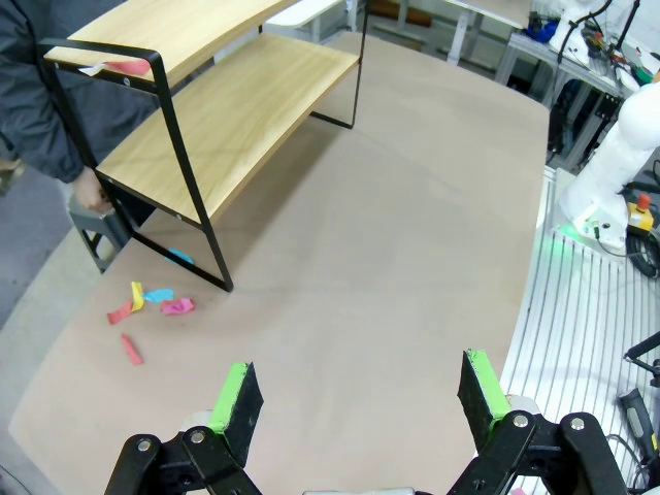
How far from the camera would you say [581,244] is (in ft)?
2.530

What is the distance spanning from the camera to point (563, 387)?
1.974ft

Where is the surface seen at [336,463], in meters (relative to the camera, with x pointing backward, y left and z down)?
(-0.407, -0.002, 0.254)

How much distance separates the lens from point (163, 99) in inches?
9.42

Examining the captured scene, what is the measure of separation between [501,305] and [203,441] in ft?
1.729

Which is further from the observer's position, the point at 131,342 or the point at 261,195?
the point at 261,195

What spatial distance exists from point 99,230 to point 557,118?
2.531 metres

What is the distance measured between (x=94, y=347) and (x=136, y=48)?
42.3 centimetres

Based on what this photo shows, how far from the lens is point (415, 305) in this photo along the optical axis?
1.715 feet

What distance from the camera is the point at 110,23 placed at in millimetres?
286

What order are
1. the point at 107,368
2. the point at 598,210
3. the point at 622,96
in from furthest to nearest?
the point at 622,96, the point at 598,210, the point at 107,368

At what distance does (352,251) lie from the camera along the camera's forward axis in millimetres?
563

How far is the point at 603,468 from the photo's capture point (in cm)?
6.6

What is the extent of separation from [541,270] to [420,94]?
0.481m

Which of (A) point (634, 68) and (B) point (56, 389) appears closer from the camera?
(B) point (56, 389)

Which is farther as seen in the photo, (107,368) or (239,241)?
(239,241)

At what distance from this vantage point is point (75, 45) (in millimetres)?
229

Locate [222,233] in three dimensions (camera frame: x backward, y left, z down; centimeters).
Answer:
(-56.5, 17.6, -3.2)

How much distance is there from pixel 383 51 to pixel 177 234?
0.714m

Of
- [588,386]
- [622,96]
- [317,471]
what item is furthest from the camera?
[622,96]

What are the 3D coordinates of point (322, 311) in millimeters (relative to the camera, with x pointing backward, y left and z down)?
(-510, 18, 79)

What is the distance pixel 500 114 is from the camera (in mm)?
787

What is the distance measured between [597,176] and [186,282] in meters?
0.859
